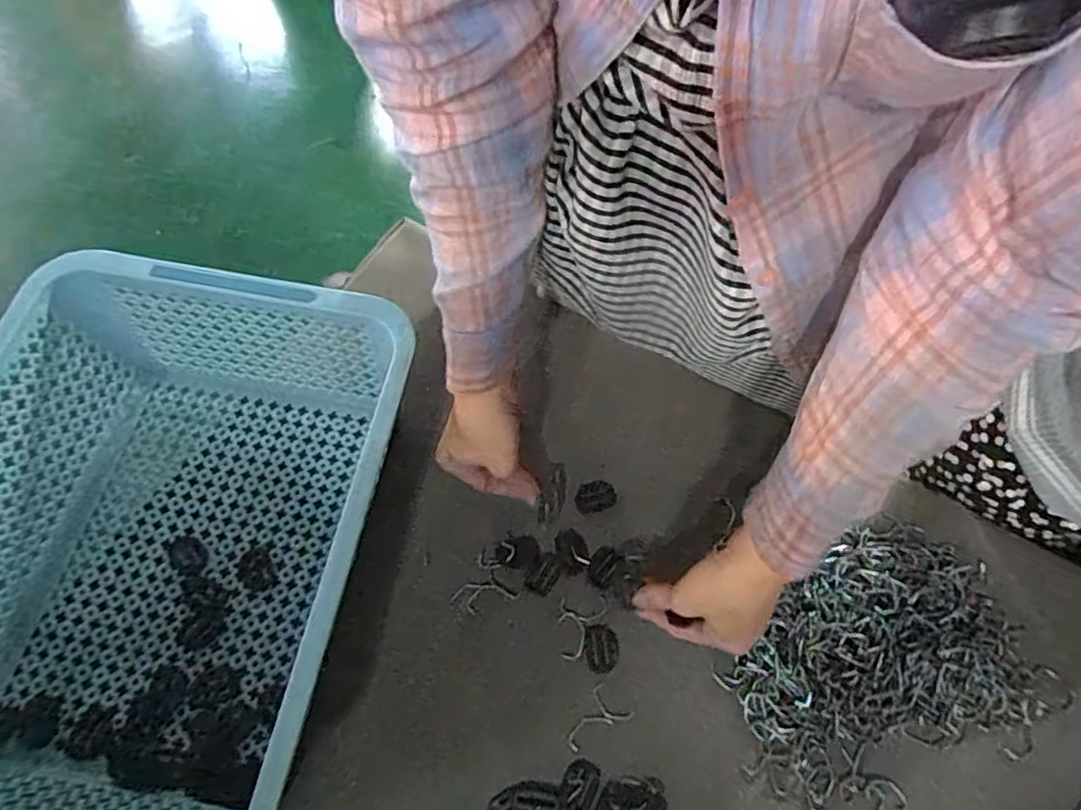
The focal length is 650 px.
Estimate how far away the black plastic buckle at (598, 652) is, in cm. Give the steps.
Endpoints: (600, 623), (600, 674)
True size ≈ 4.0 cm
Size in the image = 674 - 623 = 51 px
Distance from the camera = focal length · true size / size in the image = 650 · 4.0 / 51 = 51.0 cm
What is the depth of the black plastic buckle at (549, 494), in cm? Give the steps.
Endpoints: (562, 464), (543, 525)
True size ≈ 5.4 cm
Size in the image = √((562 - 543)² + (525 - 464)²) = 64 px
Distance from the camera = focal length · true size / size in the image = 650 · 5.4 / 64 = 54.8 cm
